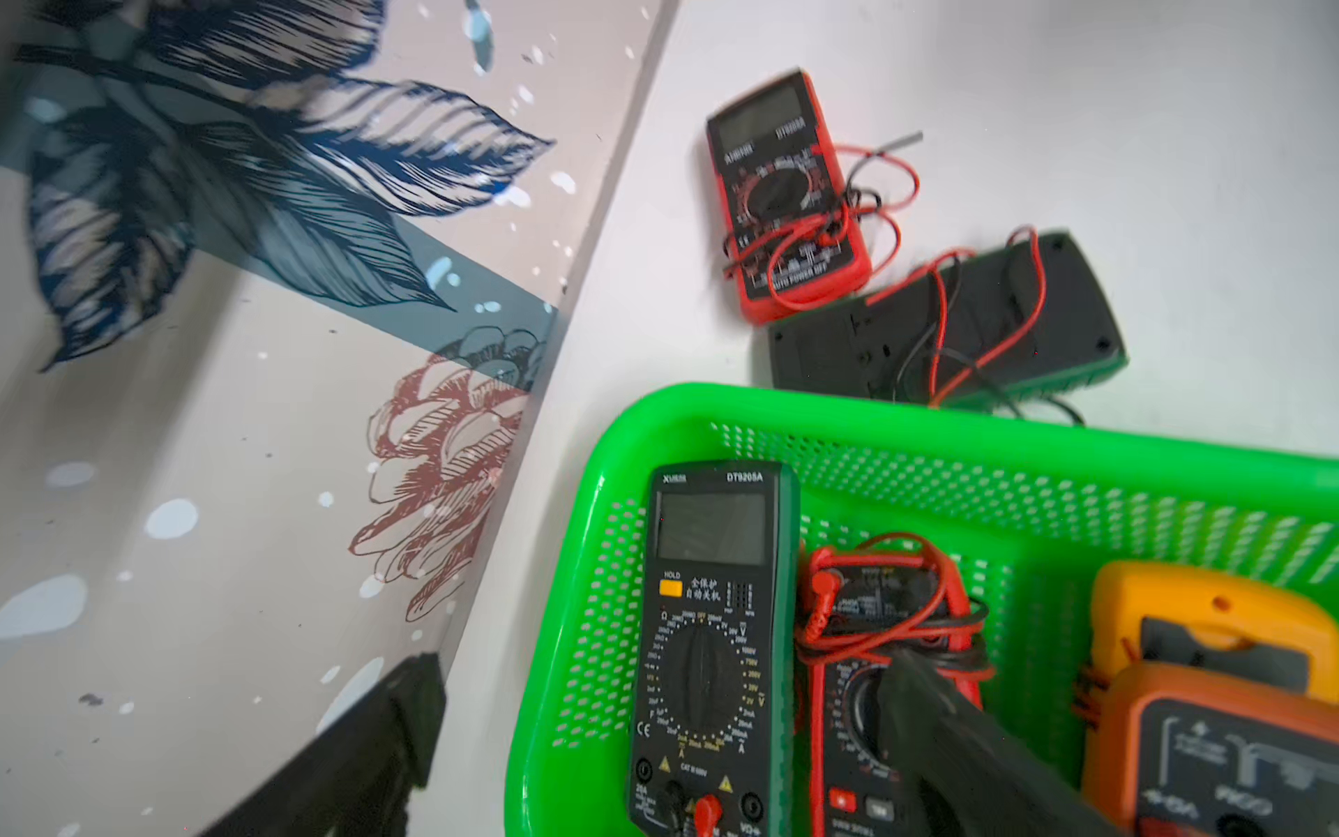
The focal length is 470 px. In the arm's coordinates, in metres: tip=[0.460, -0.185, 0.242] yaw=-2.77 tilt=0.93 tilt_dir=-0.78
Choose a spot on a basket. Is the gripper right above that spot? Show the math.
Basket: pixel (942, 434)
Going straight down, the gripper lands at: (817, 627)
Gap right in the image: about 0.064 m
Gap up in the image: about 0.073 m
Image right, in the arm's axes = (cos(yaw), sin(yaw)) = (cos(-2.77), sin(-2.77)) = (-0.932, -0.363)
Image up, in the arm's axes = (-sin(yaw), cos(yaw)) = (0.363, -0.932)
Move = gap right * image right + gap up * image up = 0.064 * (-0.932, -0.363) + 0.073 * (0.363, -0.932) = (-0.033, -0.091) m
Target = tip + move = (0.460, -0.185) + (-0.033, -0.091) = (0.427, -0.276) m
Length of the move = sqrt((-0.033)^2 + (-0.091)^2) = 0.097 m
Lined up (within 0.02 m)? 0.097 >= 0.02, so no
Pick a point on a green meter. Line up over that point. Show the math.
Green meter: pixel (715, 637)
Going straight down, the gripper lands at: (817, 627)
Gap right in the image: about -0.048 m
Gap up in the image: about -0.005 m
Image right, in the arm's axes = (cos(yaw), sin(yaw)) = (cos(-2.77), sin(-2.77)) = (-0.932, -0.363)
Image up, in the arm's axes = (-sin(yaw), cos(yaw)) = (0.363, -0.932)
Move = gap right * image right + gap up * image up = -0.048 * (-0.932, -0.363) + (-0.005) * (0.363, -0.932) = (0.043, 0.022) m
Target = tip + move = (0.460, -0.185) + (0.043, 0.022) = (0.503, -0.163) m
Length of the move = sqrt(0.043^2 + 0.022^2) = 0.048 m
Lined up before moving (within 0.02 m)? 0.048 >= 0.02, so no
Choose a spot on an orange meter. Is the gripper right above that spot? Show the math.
Orange meter: pixel (1217, 746)
Going straight down, the gripper lands at: (817, 627)
Gap right in the image: about 0.120 m
Gap up in the image: about -0.028 m
Image right, in the arm's axes = (cos(yaw), sin(yaw)) = (cos(-2.77), sin(-2.77)) = (-0.932, -0.363)
Image up, in the arm's axes = (-sin(yaw), cos(yaw)) = (0.363, -0.932)
Move = gap right * image right + gap up * image up = 0.120 * (-0.932, -0.363) + (-0.028) * (0.363, -0.932) = (-0.122, -0.017) m
Target = tip + move = (0.460, -0.185) + (-0.122, -0.017) = (0.338, -0.202) m
Length of the move = sqrt((-0.122)^2 + (-0.017)^2) = 0.123 m
Lined up (within 0.02 m)? 0.123 >= 0.02, so no
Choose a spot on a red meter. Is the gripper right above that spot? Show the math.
Red meter: pixel (786, 202)
Going straight down, the gripper lands at: (817, 627)
Gap right in the image: about 0.002 m
Gap up in the image: about 0.256 m
Image right, in the arm's axes = (cos(yaw), sin(yaw)) = (cos(-2.77), sin(-2.77)) = (-0.932, -0.363)
Image up, in the arm's axes = (-sin(yaw), cos(yaw)) = (0.363, -0.932)
Move = gap right * image right + gap up * image up = 0.002 * (-0.932, -0.363) + 0.256 * (0.363, -0.932) = (0.091, -0.239) m
Target = tip + move = (0.460, -0.185) + (0.091, -0.239) = (0.551, -0.424) m
Length of the move = sqrt(0.091^2 + (-0.239)^2) = 0.256 m
Lined up (within 0.02 m)? 0.256 >= 0.02, so no
